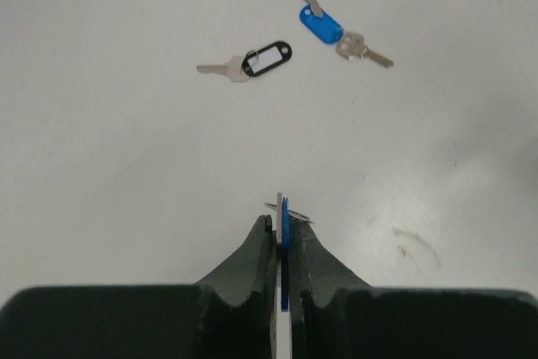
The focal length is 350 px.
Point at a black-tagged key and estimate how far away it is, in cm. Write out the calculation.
Position in the image: (265, 59)
Endpoints: (243, 68), (290, 48)
Span in pixels = sqrt((290 - 243)^2 + (68 - 48)^2) = 51 px
Real span: about 4.8 cm
Distance from the camera = focal length * real span / span in pixels = 350 * 4.8 / 51 = 32.9 cm
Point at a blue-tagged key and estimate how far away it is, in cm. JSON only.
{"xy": [325, 27], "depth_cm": 32.1}
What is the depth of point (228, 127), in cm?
32.0
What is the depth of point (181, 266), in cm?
30.6
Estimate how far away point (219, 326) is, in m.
0.036
